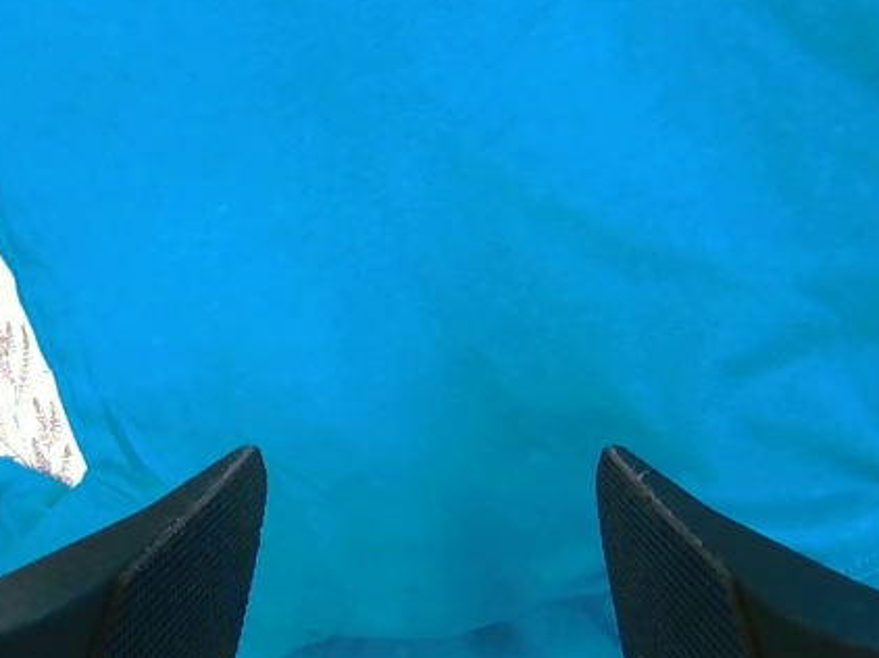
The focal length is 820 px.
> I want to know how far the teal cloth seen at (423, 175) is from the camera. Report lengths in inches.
~9.5 inches
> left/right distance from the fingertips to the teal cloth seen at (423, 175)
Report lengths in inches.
Left by 0.1 inches
